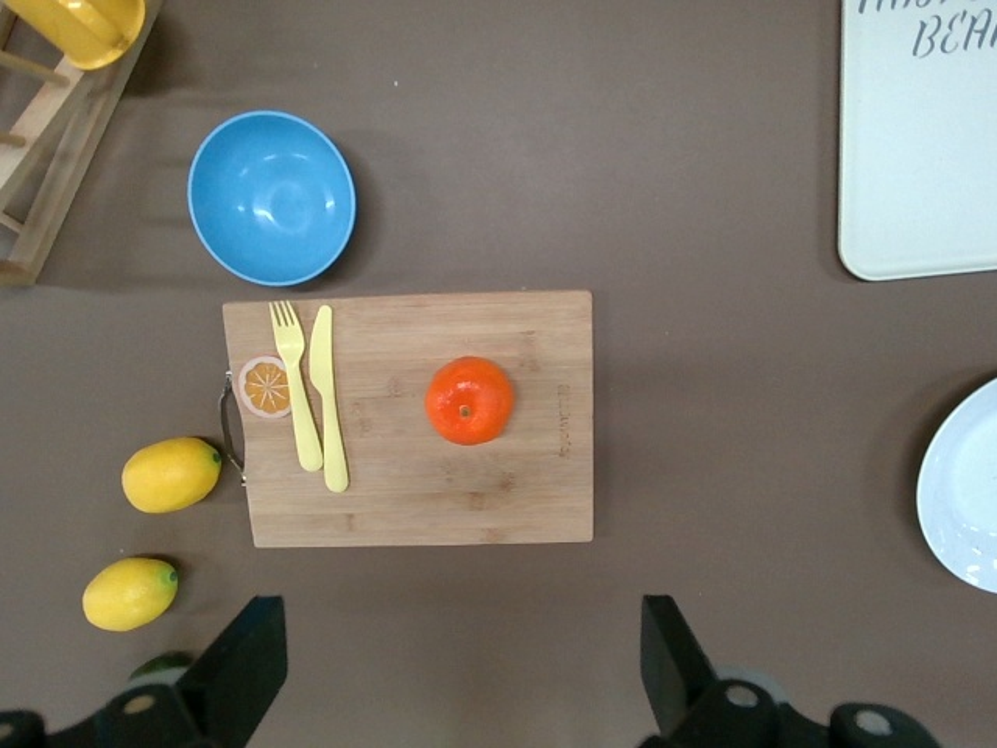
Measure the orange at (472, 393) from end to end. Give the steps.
Actual size: about 7.4 cm
Opposite edges: (450, 440), (489, 361)
Size in pixels = sqrt((489 - 450)^2 + (440 - 361)^2) = 88 px
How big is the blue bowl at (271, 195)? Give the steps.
Actual size: about 13.5 cm
Opposite edges: (231, 118), (311, 277)
Size in pixels = sqrt((311 - 231)^2 + (277 - 118)^2) = 178 px
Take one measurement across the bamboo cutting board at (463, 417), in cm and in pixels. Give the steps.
Actual size: about 32.0 cm
Opposite edges: (244, 421), (591, 416)
Size in pixels = sqrt((591 - 244)^2 + (421 - 416)^2) = 347 px
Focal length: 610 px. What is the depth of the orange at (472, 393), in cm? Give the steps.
Depth = focal length * actual size / size in pixels = 610 * 7.4 / 88 = 51.3 cm
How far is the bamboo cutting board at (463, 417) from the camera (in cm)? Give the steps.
Depth = focal length * actual size / size in pixels = 610 * 32.0 / 347 = 56.3 cm
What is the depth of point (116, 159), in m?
0.527
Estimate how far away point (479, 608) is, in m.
0.605
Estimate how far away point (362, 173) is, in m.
0.525
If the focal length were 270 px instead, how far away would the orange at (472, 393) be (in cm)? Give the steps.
Depth = focal length * actual size / size in pixels = 270 * 7.4 / 88 = 22.7 cm
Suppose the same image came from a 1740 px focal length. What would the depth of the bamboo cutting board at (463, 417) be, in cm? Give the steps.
Depth = focal length * actual size / size in pixels = 1740 * 32.0 / 347 = 160.5 cm
